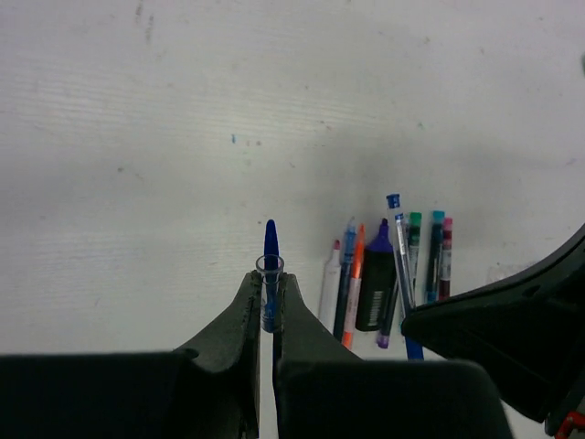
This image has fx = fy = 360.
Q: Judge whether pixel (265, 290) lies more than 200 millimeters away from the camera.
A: no
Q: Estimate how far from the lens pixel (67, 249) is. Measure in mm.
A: 227 millimeters
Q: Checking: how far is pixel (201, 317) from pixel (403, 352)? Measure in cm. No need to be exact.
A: 19 centimeters
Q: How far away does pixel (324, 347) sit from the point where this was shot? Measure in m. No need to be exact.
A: 0.08 meters
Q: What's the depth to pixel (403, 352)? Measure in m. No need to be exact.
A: 0.34 meters
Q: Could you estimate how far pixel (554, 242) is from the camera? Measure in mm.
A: 383 millimeters
